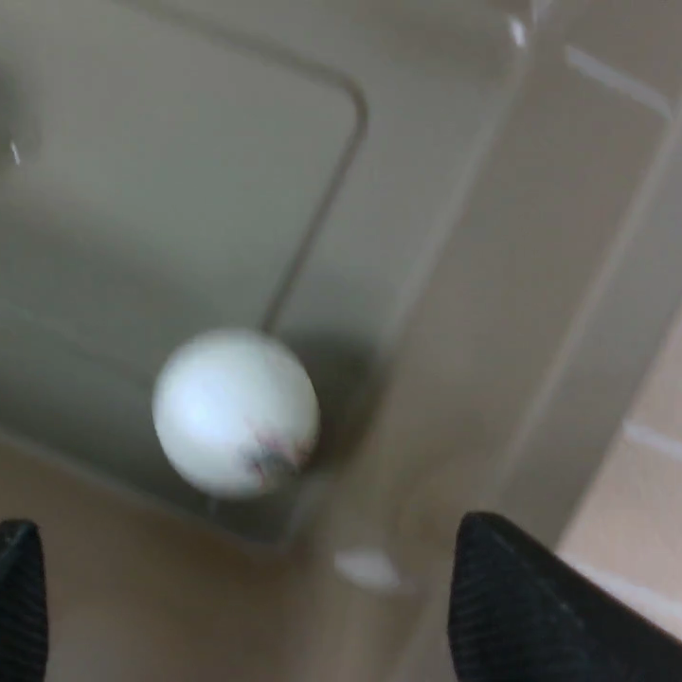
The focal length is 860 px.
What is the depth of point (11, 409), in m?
0.24
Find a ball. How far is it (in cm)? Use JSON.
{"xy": [233, 396], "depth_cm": 20.1}
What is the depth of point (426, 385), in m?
0.20
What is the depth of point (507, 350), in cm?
16.3
